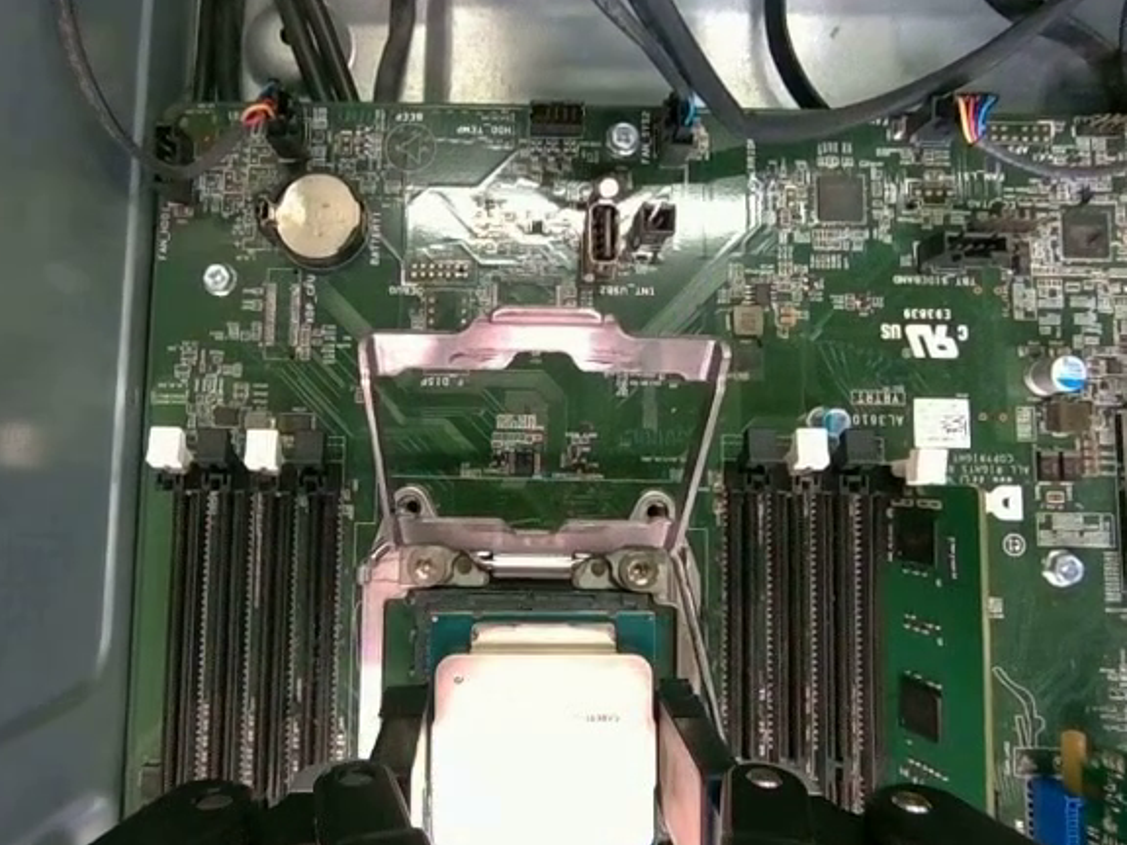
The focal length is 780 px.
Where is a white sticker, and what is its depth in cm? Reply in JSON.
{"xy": [942, 419], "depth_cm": 17.8}
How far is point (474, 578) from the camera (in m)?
0.17
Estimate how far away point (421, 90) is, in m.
0.20
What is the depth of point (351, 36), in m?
0.21
